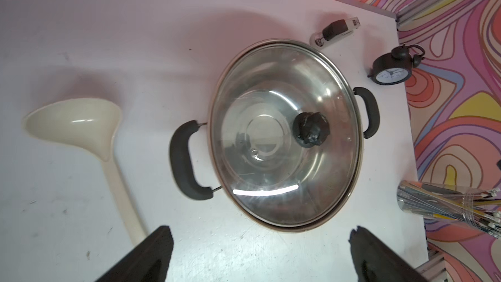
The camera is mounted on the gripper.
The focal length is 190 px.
Q: Do I correct left or right to get aligned with the pot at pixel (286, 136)?
A: Right
Q: Do I correct left or right to get aligned with the cream ladle?
A: Left
Q: How far must you still advance to be level with the cream ladle? Round it.
A: About 18 cm
Q: From the fingertips, how far forward (along the gripper axis) is the pot? Round it.
A: About 29 cm
